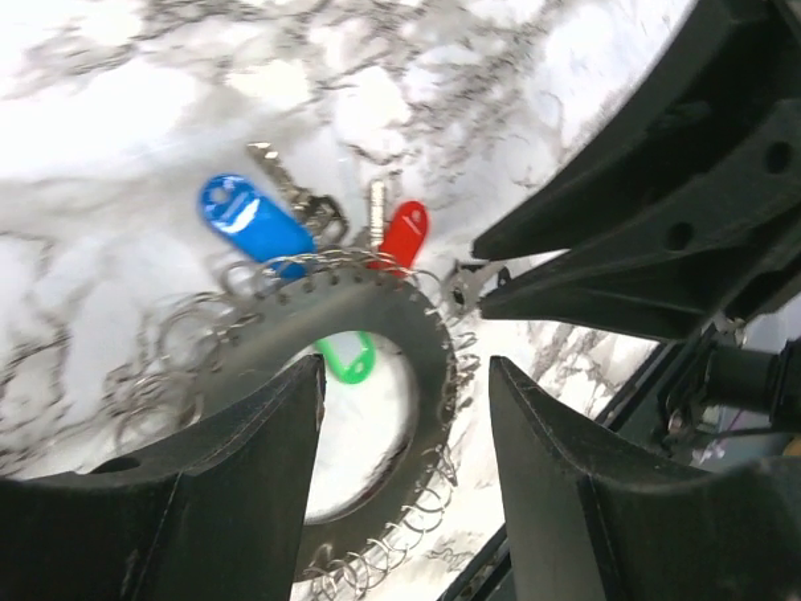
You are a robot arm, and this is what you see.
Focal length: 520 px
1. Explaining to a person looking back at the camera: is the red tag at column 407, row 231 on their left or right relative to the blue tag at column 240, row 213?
left
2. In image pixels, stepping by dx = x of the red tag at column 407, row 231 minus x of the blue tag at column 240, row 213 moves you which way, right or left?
right
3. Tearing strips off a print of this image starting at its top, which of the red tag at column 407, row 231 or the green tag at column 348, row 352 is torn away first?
the red tag
